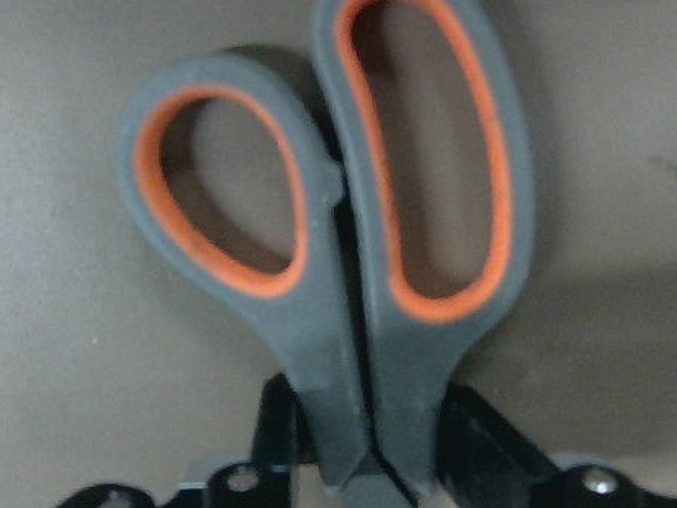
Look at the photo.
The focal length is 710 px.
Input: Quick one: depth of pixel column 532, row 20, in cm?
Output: 14.0 centimeters
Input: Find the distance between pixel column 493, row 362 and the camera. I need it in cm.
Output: 15.6 centimeters
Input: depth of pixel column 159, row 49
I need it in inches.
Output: 5.8 inches
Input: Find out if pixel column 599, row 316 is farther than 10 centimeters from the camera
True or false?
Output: True
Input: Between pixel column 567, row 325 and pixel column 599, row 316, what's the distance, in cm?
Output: 0.7 centimeters
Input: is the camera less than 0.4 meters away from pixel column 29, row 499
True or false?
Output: True
